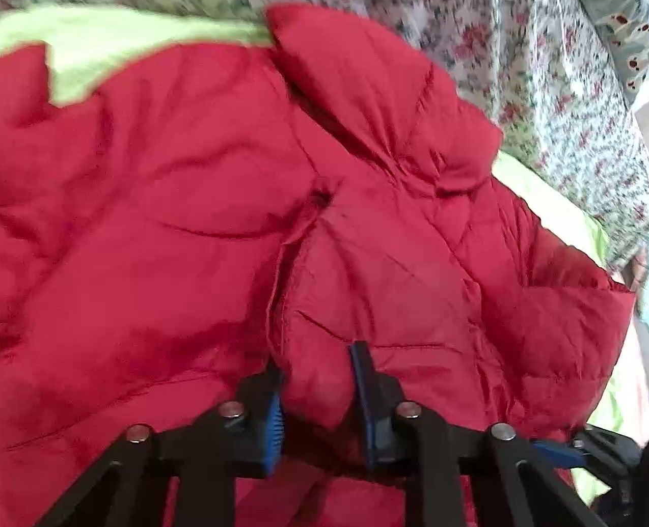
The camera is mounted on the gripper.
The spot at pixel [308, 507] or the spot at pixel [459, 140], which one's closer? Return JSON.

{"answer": "spot at pixel [308, 507]"}

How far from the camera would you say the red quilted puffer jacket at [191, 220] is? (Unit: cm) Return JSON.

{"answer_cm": 13.9}

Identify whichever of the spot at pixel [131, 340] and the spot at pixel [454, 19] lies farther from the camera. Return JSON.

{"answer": "spot at pixel [454, 19]"}

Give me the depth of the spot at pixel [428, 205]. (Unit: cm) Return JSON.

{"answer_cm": 25.5}

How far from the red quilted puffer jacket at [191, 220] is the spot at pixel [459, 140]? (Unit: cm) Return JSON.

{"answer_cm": 24.1}

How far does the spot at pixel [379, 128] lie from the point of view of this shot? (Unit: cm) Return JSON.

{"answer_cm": 21.6}

